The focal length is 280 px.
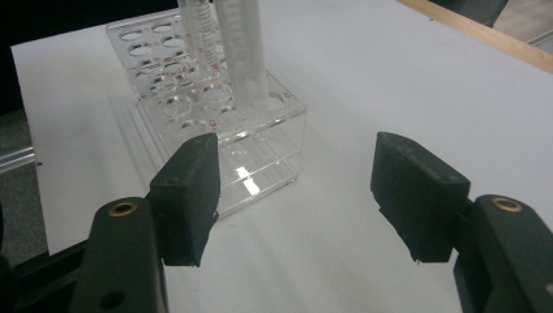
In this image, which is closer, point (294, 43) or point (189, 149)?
point (189, 149)

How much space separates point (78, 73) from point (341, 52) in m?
0.287

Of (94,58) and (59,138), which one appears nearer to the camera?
(59,138)

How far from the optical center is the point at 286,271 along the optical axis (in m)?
0.172

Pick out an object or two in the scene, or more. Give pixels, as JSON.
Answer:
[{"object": "clear rack", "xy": [215, 110]}]

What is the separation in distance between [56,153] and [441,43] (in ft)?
1.411

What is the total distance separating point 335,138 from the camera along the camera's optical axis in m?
0.243

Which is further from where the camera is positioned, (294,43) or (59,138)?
(294,43)

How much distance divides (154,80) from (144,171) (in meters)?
0.075

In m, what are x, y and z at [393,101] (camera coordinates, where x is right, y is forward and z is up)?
(0.116, 0.278, 0.056)

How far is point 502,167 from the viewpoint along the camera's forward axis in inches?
9.00

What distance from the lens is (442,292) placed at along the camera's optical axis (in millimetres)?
166

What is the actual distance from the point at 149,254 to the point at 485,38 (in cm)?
51.7

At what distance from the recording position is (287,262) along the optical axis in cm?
17.5

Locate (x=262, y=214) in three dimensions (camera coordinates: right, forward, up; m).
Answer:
(-0.009, 0.196, -0.039)

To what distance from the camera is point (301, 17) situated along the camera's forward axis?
386 millimetres

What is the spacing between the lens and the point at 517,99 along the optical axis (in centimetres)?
28.6

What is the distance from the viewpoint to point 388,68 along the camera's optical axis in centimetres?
31.4
